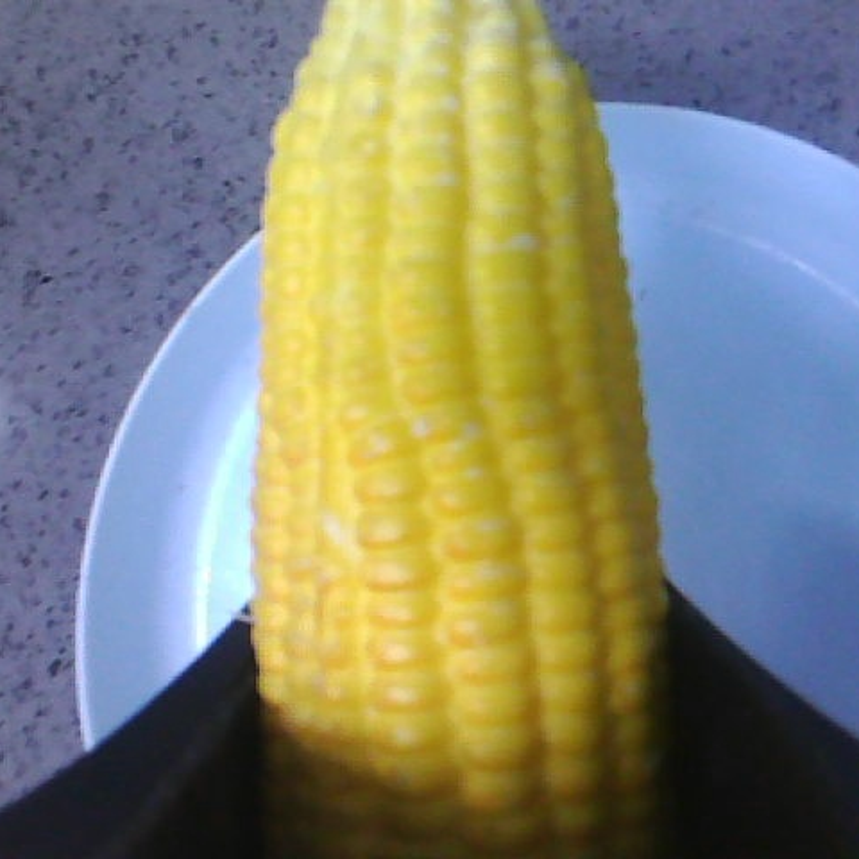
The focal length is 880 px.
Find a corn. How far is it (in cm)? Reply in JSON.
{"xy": [460, 607], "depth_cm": 7.8}
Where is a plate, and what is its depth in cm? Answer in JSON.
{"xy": [834, 349], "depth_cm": 16.6}
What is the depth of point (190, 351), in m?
0.183
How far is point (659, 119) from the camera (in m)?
0.164
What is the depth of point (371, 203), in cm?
8.7
